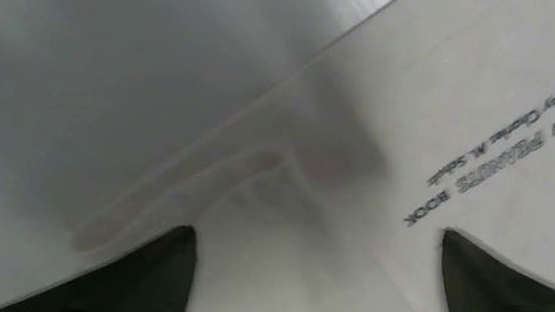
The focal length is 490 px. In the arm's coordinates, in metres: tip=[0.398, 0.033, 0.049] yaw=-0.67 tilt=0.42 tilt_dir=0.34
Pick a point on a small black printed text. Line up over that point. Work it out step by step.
Small black printed text: pixel (504, 147)
Where the gripper would land: (296, 179)
Offset right in the picture: about 0.080 m
Offset up in the picture: about 0.006 m
Picture right, in the arm's axes = (cos(yaw), sin(yaw)) = (cos(-0.67), sin(-0.67)) = (0.784, -0.621)
Picture up, in the arm's axes = (-sin(yaw), cos(yaw)) = (0.621, 0.784)
Move = offset right * picture right + offset up * picture up = 0.080 * (0.784, -0.621) + 0.006 * (0.621, 0.784) = (0.066, -0.045) m
Target = tip + move = (0.398, 0.033) + (0.066, -0.045) = (0.464, -0.012) m
Length of the move = sqrt(0.066^2 + (-0.045)^2) = 0.080 m
Lined up already (within 0.02 m)? 0.080 >= 0.02, so no
